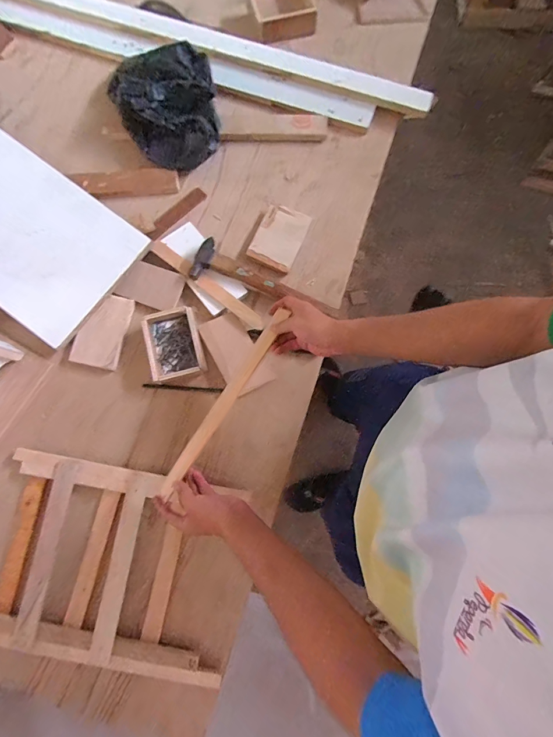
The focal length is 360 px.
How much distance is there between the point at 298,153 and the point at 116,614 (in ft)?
3.155

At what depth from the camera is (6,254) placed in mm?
693

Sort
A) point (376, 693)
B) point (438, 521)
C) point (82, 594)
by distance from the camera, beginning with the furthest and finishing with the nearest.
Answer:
1. point (82, 594)
2. point (376, 693)
3. point (438, 521)

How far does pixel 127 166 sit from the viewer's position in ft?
2.550

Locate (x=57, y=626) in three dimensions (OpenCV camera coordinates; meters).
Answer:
(-0.356, 0.419, 0.578)

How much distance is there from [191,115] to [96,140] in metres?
0.241

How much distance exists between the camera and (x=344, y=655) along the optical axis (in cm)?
36.9

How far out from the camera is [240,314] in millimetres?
698

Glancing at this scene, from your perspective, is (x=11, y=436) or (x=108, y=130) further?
(x=108, y=130)

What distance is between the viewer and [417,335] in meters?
0.467

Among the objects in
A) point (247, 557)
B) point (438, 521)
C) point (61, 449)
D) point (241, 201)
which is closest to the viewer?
point (438, 521)

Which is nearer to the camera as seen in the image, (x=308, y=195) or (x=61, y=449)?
(x=61, y=449)

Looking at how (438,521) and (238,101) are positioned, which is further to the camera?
(238,101)

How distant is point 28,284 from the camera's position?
694mm

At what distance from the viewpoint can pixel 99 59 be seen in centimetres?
83.6

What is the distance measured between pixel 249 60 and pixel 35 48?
52.1cm

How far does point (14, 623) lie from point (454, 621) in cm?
71.5

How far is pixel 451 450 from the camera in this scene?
31.1cm

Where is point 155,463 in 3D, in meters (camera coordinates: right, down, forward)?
(-0.223, 0.174, 0.655)

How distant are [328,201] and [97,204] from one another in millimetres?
480

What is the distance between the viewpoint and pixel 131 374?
0.698m

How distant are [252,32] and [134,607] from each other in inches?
50.74

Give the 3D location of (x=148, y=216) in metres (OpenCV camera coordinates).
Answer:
(-0.280, -0.331, 0.777)
